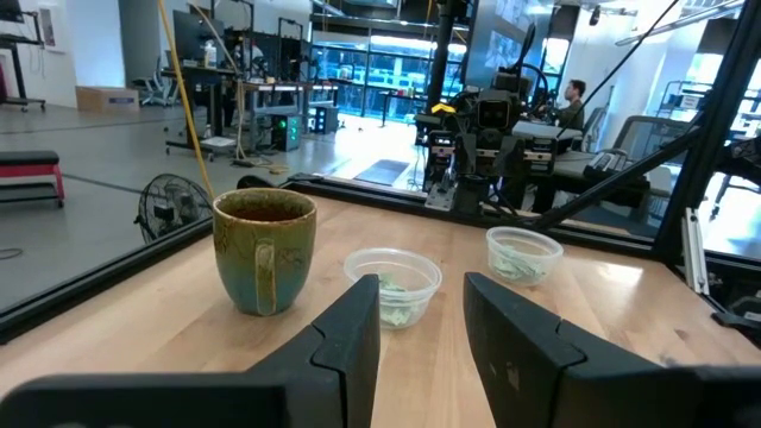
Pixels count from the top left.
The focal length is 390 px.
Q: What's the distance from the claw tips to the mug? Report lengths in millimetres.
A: 259 millimetres
